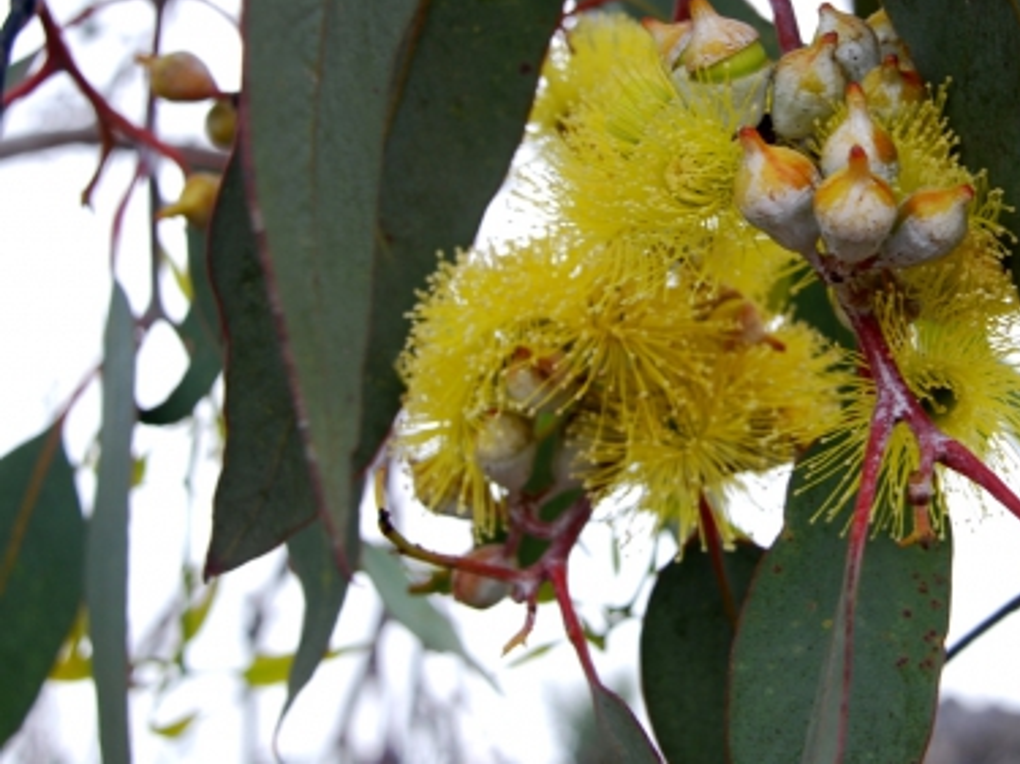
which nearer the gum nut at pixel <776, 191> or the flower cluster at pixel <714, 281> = the gum nut
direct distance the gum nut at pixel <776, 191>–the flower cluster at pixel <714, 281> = 55mm
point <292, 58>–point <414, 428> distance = 117mm
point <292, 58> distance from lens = 260mm
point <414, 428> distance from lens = 365mm
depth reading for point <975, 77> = 305mm
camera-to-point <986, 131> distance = 304mm
